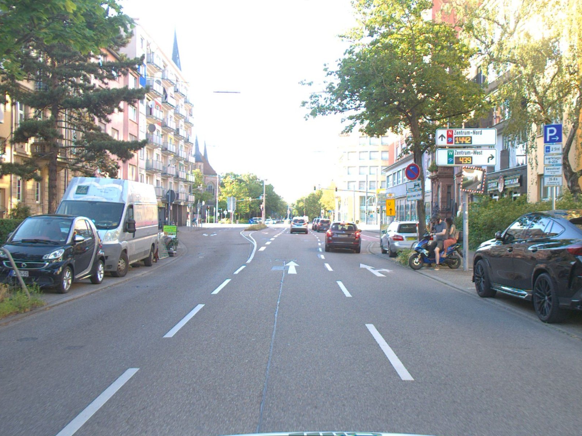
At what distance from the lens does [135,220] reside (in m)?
16.4

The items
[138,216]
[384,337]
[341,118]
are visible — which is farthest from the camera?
[341,118]

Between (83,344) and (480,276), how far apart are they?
8.06m

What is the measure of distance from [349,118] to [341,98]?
154 inches

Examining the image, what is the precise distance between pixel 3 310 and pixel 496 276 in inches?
344

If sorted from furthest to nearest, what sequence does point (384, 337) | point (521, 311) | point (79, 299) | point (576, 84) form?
point (576, 84) → point (79, 299) → point (521, 311) → point (384, 337)

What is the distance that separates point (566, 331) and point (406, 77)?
10.9 m

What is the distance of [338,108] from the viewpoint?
21976mm

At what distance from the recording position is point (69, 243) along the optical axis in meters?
12.4

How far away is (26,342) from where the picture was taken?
7.63 metres

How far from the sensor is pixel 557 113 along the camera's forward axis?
23874mm

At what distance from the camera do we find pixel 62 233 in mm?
13949

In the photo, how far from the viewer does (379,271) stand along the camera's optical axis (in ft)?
55.8

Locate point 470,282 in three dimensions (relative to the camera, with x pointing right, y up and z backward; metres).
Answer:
(4.41, -1.51, -14.35)

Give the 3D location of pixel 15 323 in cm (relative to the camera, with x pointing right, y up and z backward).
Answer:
(-417, -153, -899)

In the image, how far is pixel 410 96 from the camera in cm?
1752

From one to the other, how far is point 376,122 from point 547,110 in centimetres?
640

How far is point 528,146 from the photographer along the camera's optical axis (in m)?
20.1

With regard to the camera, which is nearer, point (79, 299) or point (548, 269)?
point (548, 269)

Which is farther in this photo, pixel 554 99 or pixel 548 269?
pixel 554 99

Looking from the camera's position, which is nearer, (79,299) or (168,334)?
(168,334)

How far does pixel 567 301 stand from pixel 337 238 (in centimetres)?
1910

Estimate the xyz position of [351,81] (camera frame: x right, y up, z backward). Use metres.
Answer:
(2.14, 4.60, -20.62)
